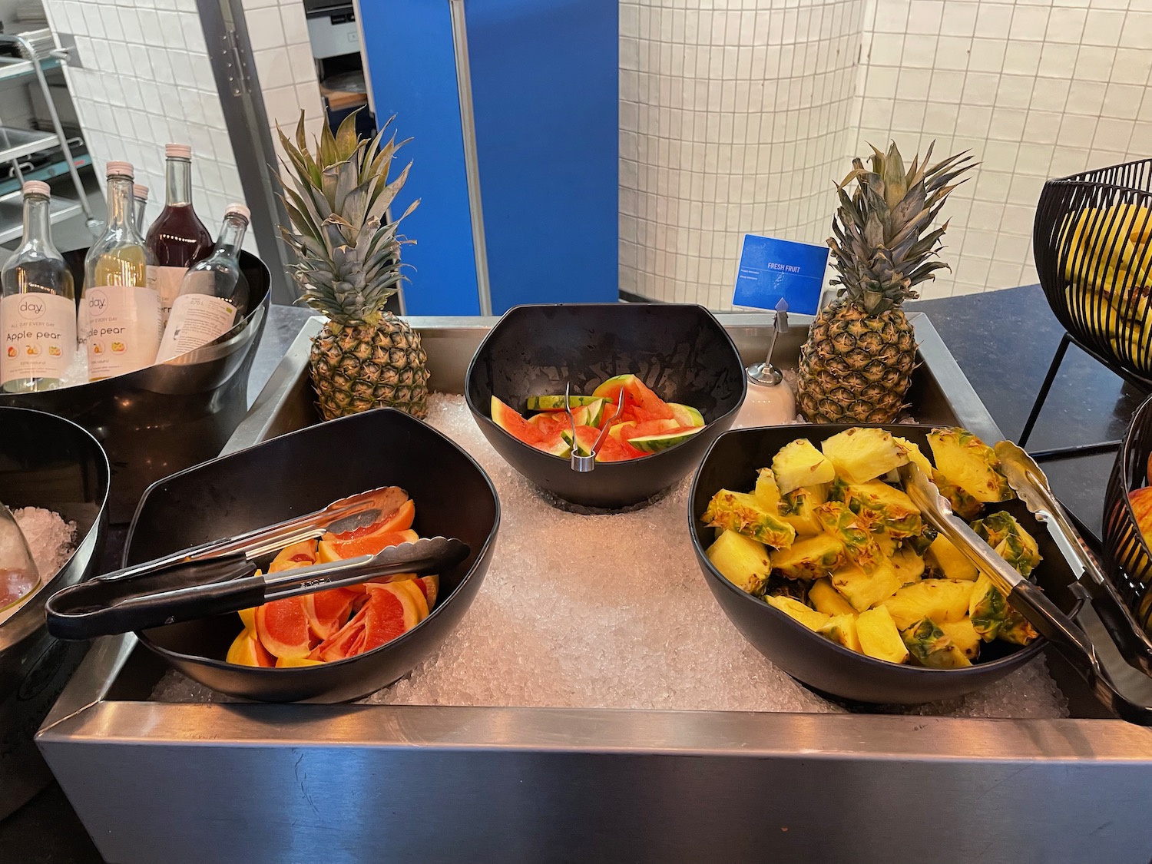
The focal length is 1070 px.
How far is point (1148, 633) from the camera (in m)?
0.70
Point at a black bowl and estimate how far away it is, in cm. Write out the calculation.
Pixel: (822, 652)
Opposite edges: (691, 507), (1009, 670)
Apparent size = √((1009 - 691)² + (670 - 507)²) = 357 px
Physical size ≈ 24.7 cm
Depth = focal length × physical size / apparent size = 1070 × 24.7 / 357 = 74.0 cm
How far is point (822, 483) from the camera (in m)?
0.82
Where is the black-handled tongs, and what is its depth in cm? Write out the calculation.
Pixel: (225, 589)
Opposite edges: (48, 613), (467, 551)
Apparent size = √((467 - 48)² + (613 - 551)²) = 424 px
Physical size ≈ 28.1 cm
Depth = focal length × physical size / apparent size = 1070 × 28.1 / 424 = 70.9 cm
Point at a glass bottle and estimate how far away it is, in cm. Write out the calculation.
Pixel: (120, 289)
Opposite edges: (117, 375), (120, 163)
Apparent size = √((120 - 117)² + (375 - 163)²) = 212 px
Physical size ≈ 19.1 cm
Depth = focal length × physical size / apparent size = 1070 × 19.1 / 212 = 96.4 cm
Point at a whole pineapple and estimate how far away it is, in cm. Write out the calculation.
Pixel: (352, 271)
Opposite edges: (326, 124), (375, 407)
Apparent size = √((375 - 326)² + (407 - 124)²) = 287 px
Physical size ≈ 26.9 cm
Depth = focal length × physical size / apparent size = 1070 × 26.9 / 287 = 100.3 cm
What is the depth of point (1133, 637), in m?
0.70
